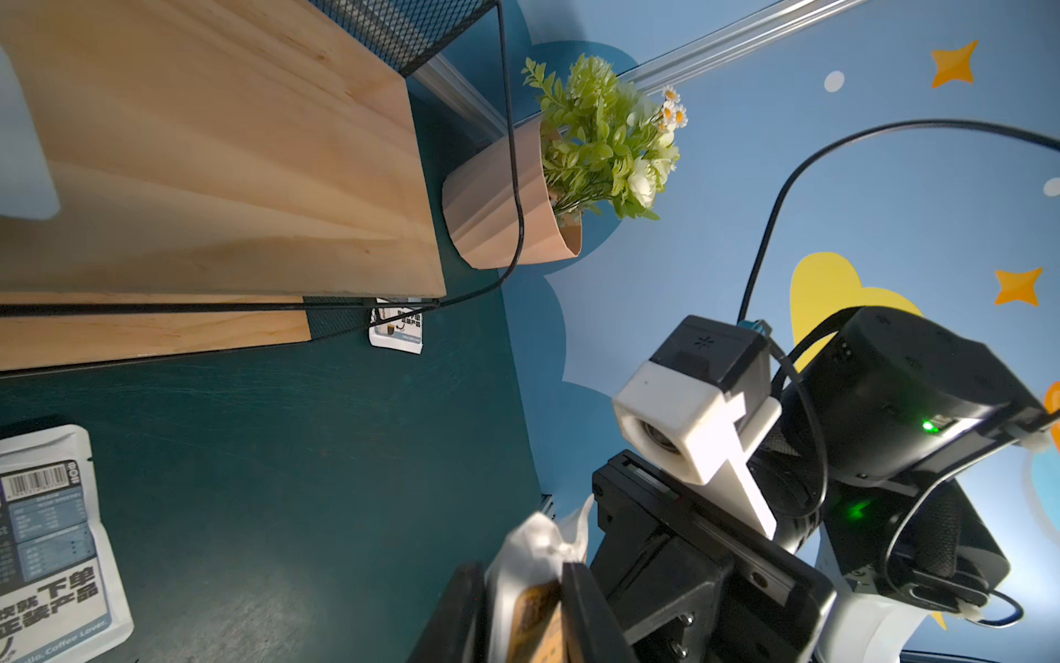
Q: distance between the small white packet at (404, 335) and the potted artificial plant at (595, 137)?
0.338 m
